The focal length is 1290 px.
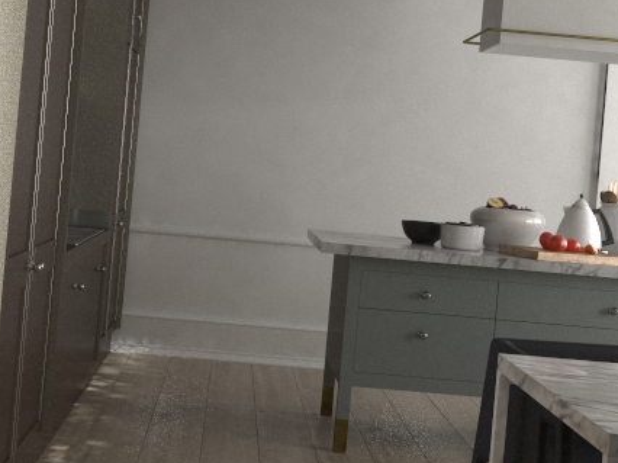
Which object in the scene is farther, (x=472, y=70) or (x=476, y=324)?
(x=472, y=70)

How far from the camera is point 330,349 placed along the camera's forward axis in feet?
16.2

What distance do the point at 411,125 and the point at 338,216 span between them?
22.5 inches

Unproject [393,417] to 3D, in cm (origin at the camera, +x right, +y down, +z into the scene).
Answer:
(34, 74, 523)

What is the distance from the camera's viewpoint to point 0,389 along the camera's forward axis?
10.2 ft

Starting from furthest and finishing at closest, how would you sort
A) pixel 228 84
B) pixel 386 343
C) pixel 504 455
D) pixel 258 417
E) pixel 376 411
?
pixel 228 84, pixel 376 411, pixel 258 417, pixel 386 343, pixel 504 455

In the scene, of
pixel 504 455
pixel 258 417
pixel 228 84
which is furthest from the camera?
pixel 228 84

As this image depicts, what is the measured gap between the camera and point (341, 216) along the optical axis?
631 cm

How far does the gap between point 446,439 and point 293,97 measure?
6.75ft

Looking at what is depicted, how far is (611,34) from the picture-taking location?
473cm

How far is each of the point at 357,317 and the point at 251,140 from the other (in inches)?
78.7

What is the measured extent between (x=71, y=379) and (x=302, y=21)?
2490 mm

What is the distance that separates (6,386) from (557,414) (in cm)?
143

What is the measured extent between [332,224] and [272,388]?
3.34 feet

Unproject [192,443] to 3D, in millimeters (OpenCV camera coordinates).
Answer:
(-398, 717, 4404)

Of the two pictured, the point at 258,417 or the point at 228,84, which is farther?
the point at 228,84

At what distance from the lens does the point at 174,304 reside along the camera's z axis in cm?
628

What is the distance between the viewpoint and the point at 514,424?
9.94 feet

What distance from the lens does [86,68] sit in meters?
5.16

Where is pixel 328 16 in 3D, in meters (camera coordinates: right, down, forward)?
(0.10, -1.05, 6.25)

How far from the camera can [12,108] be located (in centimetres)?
280

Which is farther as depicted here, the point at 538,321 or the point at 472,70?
the point at 472,70

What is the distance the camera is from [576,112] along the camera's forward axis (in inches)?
250
